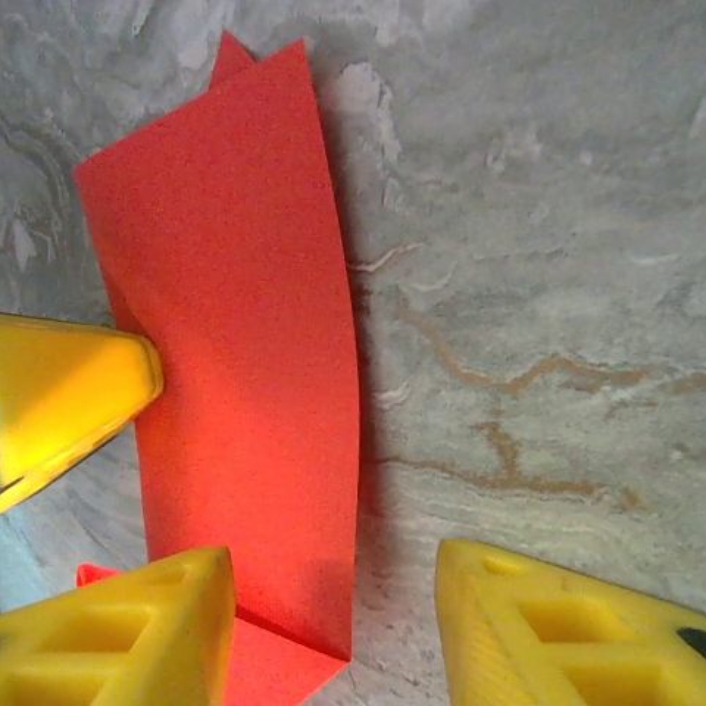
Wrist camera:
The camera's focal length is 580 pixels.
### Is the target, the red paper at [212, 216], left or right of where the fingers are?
left

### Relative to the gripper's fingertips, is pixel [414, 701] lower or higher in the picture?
lower

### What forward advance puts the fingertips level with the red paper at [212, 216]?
4.7 centimeters

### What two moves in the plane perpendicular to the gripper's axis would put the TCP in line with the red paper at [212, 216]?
left: 2.5 centimeters, then up: 4.7 centimeters

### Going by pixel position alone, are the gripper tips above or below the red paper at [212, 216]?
below

